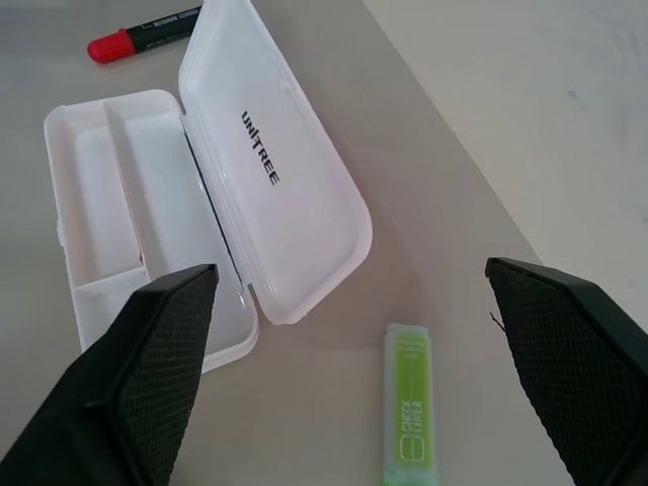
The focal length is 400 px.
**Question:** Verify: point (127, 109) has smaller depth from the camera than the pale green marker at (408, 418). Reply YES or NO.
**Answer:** NO

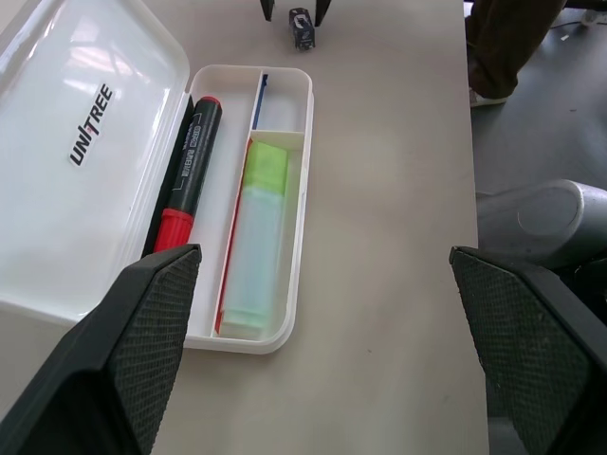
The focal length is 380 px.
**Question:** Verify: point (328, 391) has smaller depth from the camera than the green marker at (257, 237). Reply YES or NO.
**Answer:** YES

